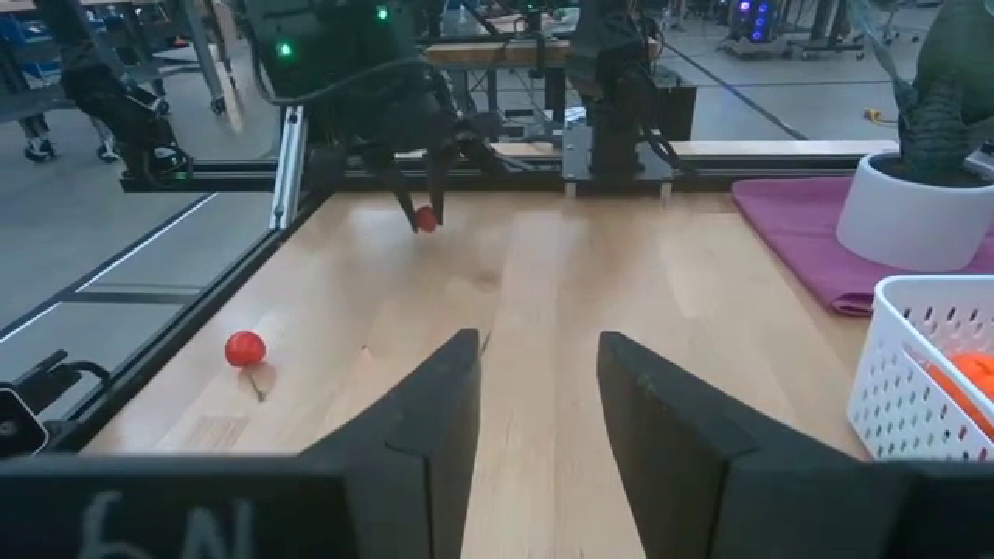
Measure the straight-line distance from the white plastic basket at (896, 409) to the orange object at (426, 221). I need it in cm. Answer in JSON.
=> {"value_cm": 38.5}
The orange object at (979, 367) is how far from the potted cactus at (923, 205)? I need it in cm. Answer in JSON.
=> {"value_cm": 19.5}
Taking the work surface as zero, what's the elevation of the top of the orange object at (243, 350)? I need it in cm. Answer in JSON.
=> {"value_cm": 2.3}
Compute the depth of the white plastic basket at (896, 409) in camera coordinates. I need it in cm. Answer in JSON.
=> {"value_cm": 24.2}
